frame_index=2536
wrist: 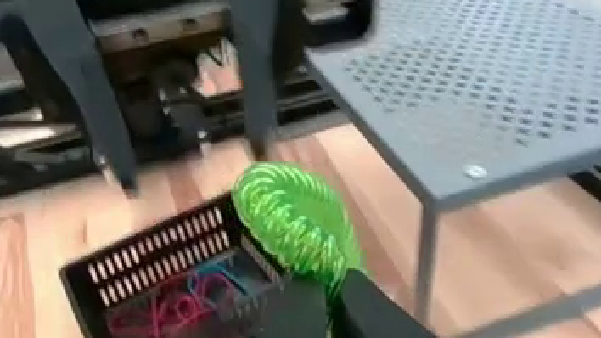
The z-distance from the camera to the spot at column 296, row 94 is 0.655 metres.
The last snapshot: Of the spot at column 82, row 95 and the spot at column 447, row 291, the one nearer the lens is the spot at column 82, row 95.
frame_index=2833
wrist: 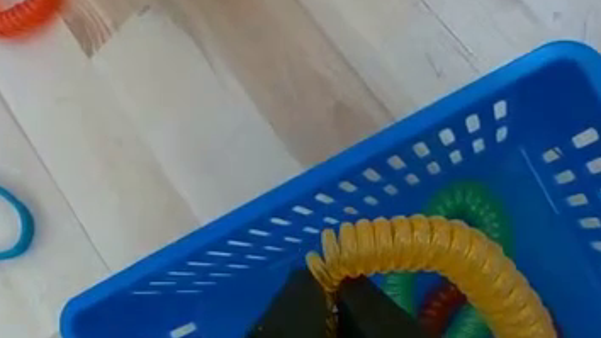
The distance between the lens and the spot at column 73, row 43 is 0.226 metres.
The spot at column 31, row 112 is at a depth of 0.231 metres.
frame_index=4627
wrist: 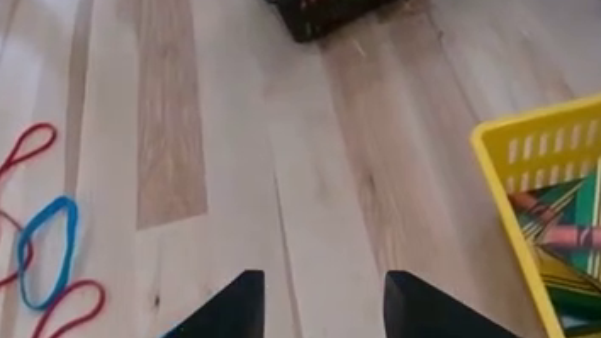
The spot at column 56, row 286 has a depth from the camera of 0.316 metres.
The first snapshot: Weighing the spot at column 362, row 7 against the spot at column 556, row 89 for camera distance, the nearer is the spot at column 362, row 7.
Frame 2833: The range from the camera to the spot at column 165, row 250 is 0.144 metres.
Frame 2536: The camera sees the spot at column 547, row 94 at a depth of 0.352 metres.
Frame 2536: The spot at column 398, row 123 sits 0.341 metres from the camera.
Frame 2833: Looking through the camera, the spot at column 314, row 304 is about 0.085 metres away.
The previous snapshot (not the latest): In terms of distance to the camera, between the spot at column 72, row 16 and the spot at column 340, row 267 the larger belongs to the spot at column 72, row 16.
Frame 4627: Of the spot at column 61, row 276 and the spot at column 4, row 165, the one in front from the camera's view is the spot at column 61, row 276.
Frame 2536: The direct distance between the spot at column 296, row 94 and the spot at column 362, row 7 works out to 0.421 metres.
